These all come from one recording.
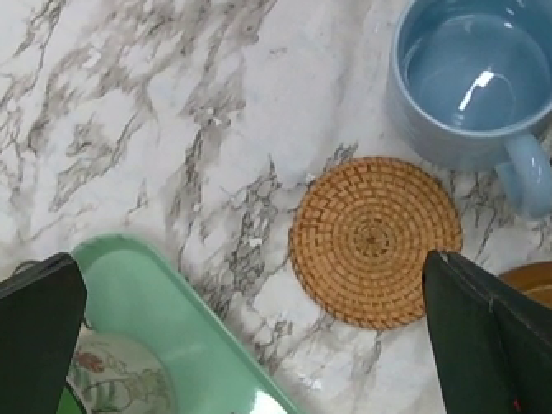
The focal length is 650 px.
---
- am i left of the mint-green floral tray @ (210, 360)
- No.
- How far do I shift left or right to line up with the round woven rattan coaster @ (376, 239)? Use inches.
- Right by 2.6 in.
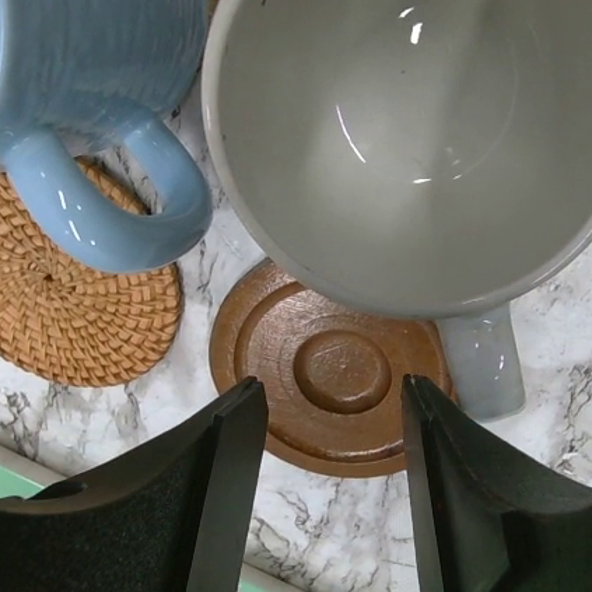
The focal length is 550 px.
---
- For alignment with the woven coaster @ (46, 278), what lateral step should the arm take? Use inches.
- Left by 4.8 in.
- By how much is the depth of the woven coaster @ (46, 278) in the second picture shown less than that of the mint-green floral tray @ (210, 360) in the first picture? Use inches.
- 7.7 in.
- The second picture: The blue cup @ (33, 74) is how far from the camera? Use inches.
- 4.2 in.
